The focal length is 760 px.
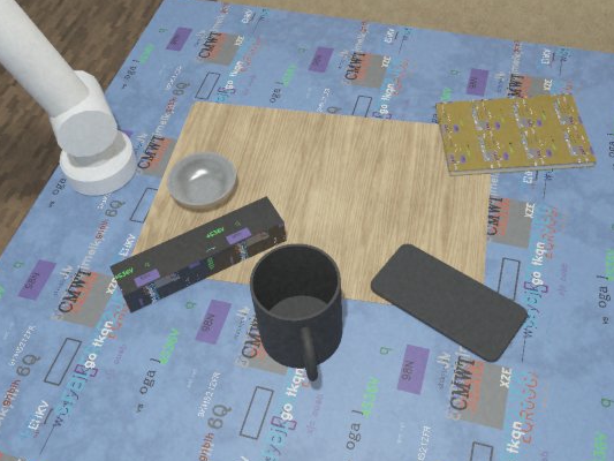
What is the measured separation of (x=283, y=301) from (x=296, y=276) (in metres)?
0.044

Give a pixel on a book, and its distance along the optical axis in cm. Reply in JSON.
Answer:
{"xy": [513, 135], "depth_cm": 95.9}

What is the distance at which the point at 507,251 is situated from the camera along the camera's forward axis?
869 millimetres

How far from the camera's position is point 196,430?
0.761m

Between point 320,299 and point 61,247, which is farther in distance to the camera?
point 61,247

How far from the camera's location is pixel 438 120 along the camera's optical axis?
3.263ft

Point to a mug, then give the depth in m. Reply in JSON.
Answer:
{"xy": [297, 294], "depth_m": 0.841}

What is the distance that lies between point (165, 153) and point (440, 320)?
42.2cm

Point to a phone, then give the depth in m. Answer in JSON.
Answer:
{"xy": [449, 302], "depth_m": 0.822}

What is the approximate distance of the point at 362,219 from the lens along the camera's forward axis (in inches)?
35.66

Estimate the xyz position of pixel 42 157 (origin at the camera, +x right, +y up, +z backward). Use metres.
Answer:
(-0.768, 0.212, -2.176)

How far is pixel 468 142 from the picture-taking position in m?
0.957

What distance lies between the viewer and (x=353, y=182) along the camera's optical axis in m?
0.941

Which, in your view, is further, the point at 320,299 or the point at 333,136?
the point at 333,136

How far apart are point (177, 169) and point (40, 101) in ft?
0.604

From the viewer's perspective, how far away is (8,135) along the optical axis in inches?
88.08

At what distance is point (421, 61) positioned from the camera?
1068 mm

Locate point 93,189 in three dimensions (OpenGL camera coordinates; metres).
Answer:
(-0.266, 0.051, -0.938)

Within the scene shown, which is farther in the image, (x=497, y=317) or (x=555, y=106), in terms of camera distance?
(x=555, y=106)

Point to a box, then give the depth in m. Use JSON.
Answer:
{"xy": [198, 254], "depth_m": 0.842}

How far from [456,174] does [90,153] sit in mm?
445
